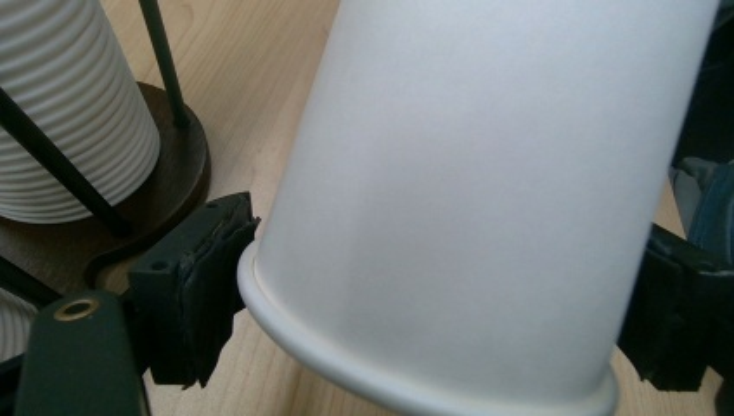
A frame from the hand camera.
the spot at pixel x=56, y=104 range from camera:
121 mm
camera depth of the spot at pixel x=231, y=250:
77 mm
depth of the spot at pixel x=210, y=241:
71 mm
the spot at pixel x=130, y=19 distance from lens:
248 mm
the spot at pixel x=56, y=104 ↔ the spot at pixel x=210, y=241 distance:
96 mm
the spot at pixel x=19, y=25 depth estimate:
102 mm
